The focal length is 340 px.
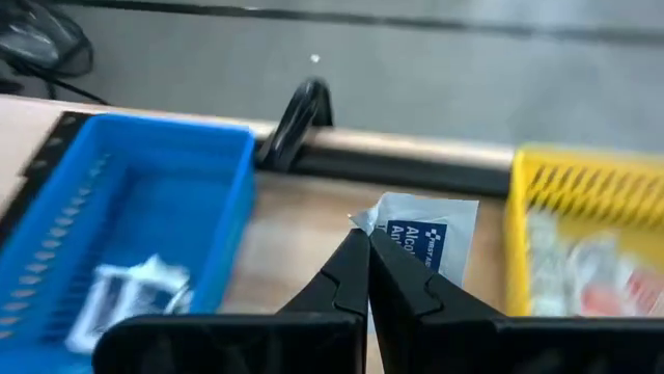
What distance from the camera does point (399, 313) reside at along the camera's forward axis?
0.067 meters

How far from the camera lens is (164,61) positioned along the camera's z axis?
3.535 ft

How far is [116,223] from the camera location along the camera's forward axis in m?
0.231

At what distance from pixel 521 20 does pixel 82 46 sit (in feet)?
4.824

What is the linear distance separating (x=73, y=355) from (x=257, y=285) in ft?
0.367

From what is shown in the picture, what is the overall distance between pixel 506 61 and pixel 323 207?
1.023 m

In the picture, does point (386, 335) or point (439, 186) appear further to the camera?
point (439, 186)

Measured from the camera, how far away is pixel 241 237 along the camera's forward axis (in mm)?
226

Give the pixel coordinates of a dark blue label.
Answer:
(424, 241)

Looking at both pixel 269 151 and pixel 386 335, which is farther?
pixel 269 151

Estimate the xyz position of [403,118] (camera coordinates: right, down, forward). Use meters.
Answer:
(0.190, -0.195, 0.926)

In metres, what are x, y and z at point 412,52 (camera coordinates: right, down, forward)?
(0.246, -0.430, 1.050)

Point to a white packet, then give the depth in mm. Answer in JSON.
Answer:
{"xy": [131, 293], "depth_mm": 205}

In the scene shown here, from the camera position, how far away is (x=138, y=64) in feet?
3.538

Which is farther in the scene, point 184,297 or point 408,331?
point 184,297

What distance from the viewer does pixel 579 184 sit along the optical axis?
18.9 centimetres

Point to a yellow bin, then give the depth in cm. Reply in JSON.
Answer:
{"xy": [581, 208], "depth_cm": 20.3}

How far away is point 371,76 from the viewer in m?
1.008

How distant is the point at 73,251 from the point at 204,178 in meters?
0.090

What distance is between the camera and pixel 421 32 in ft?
3.577
